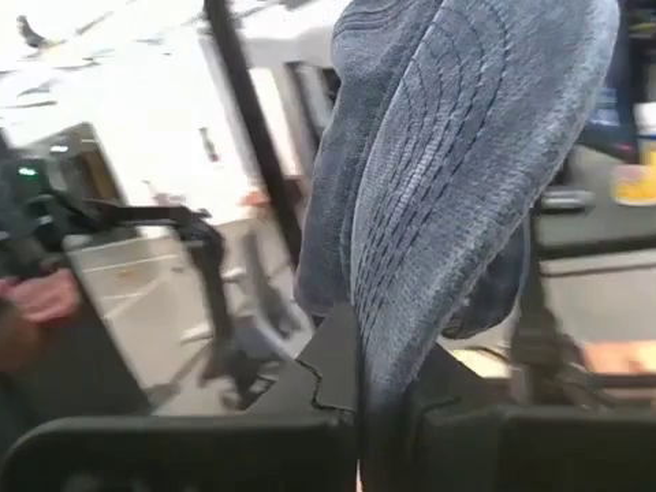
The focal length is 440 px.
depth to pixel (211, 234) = 860 millimeters.
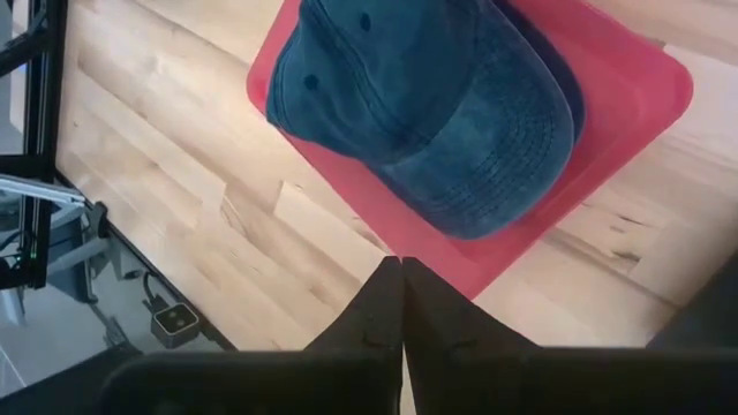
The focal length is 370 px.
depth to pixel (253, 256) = 449 millimeters.
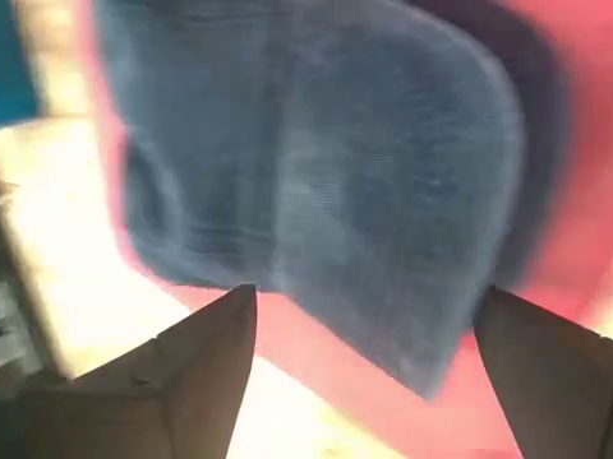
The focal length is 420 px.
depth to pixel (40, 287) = 645 millimeters.
